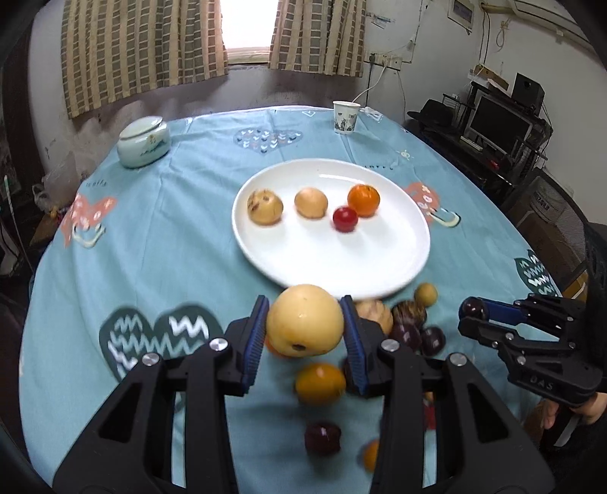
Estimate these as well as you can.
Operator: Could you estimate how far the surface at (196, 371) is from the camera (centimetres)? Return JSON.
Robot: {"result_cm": 6.1}
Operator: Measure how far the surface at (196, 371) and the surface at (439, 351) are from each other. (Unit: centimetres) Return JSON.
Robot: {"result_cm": 22.1}
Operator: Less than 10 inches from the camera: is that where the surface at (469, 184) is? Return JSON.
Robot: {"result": false}
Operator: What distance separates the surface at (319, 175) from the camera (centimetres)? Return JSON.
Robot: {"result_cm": 37.4}
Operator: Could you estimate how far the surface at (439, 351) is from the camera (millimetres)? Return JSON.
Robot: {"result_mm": 185}
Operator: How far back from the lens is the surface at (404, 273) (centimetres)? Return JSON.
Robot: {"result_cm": 24.4}
